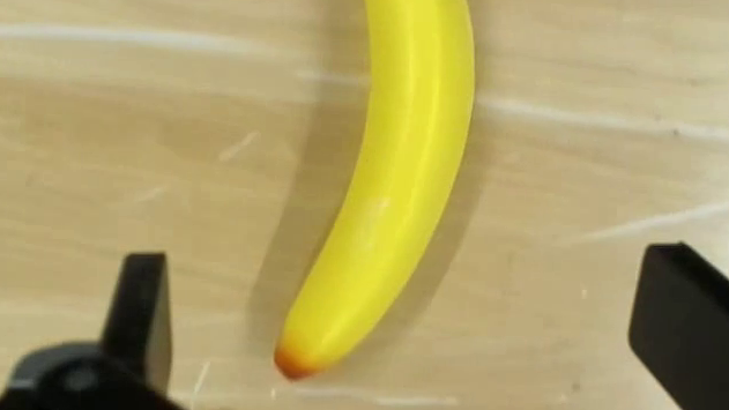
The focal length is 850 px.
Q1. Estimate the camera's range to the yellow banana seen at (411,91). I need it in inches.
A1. 11.7 in, roughly.

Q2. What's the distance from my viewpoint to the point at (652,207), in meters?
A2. It's roughly 0.337 m from the lens.

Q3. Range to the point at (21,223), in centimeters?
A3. The depth is 33.7 cm.

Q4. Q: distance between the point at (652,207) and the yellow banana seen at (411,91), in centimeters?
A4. Looks like 10.9 cm.

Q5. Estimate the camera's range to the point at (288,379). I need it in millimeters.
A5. Its depth is about 320 mm.

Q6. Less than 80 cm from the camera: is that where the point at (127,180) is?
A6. Yes.

